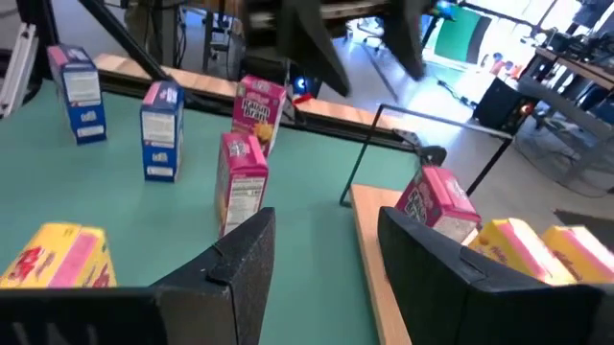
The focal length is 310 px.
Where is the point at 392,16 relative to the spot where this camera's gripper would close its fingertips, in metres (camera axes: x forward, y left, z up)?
(0.161, -0.065, 0.153)

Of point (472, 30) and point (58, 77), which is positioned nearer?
point (58, 77)

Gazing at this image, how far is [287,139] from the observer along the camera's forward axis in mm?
627

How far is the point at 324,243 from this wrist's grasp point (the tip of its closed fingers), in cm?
33.9

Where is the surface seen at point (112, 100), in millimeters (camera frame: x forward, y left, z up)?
(581, 364, 133)

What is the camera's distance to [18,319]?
1.35 inches

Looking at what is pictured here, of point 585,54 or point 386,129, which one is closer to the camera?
point 386,129

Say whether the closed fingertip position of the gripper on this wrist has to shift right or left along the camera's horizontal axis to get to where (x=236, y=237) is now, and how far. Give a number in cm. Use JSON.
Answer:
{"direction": "left", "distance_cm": 2.9}

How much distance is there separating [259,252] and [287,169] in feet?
1.542

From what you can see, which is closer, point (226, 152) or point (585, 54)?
point (226, 152)

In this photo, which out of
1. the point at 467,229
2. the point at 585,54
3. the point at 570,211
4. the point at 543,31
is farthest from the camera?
the point at 543,31

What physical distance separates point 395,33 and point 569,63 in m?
3.765

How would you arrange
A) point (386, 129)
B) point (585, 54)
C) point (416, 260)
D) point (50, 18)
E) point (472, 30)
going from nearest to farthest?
point (416, 260) → point (50, 18) → point (386, 129) → point (585, 54) → point (472, 30)

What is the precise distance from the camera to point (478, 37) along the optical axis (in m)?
4.135

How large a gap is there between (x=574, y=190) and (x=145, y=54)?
130.37 inches

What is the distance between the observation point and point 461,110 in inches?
136.35

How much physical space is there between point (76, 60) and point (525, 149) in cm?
360.2

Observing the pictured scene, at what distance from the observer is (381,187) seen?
1.888 feet

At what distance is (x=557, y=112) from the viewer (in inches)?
122.53

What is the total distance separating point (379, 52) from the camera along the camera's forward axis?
429.1 centimetres

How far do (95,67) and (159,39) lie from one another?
128.8 cm

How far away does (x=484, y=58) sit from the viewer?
4.156m

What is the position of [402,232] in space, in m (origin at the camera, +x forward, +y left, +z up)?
(0.085, -0.026, -0.017)

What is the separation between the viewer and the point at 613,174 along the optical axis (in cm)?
293.1

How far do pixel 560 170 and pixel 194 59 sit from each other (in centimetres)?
342.8

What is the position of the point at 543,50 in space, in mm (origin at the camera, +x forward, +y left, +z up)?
(3304, -2541, 1291)

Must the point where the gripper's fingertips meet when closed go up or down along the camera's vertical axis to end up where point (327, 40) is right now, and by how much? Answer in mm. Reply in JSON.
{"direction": "up", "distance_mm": 114}
